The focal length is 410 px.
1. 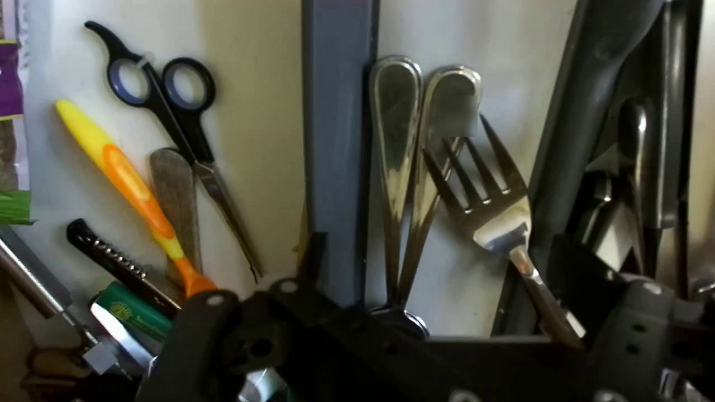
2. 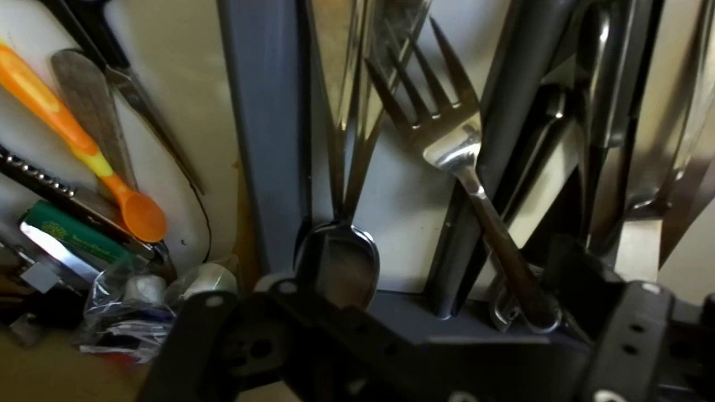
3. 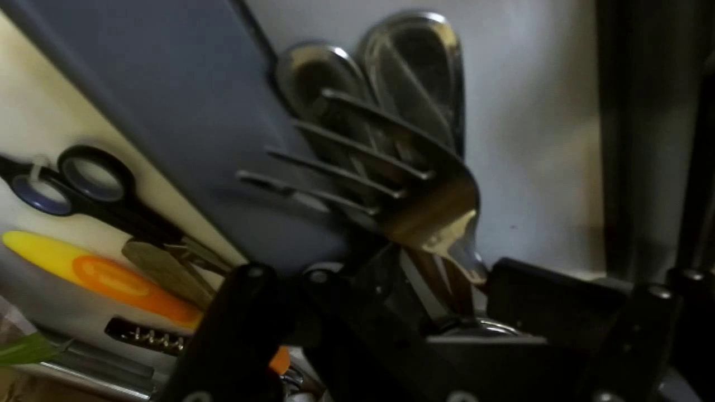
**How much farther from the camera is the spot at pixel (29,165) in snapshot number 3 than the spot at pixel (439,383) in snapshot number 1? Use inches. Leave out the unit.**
3.9

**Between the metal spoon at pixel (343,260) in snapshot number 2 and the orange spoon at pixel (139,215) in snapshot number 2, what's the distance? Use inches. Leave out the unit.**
5.3

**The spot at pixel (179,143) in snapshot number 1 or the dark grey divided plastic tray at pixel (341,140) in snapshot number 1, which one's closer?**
dark grey divided plastic tray at pixel (341,140) in snapshot number 1

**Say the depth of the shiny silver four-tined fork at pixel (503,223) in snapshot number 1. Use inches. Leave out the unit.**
8.4

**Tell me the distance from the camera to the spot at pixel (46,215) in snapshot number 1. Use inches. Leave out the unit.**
11.2

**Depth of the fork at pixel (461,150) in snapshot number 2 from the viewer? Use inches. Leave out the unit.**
8.0

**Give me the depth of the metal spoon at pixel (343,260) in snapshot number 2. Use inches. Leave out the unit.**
10.2

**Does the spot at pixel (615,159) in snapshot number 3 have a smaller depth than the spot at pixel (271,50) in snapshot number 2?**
Yes

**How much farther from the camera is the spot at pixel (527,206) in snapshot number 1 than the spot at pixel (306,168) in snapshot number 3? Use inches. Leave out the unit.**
3.3

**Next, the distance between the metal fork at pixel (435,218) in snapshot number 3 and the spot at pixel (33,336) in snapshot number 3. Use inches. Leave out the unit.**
9.0

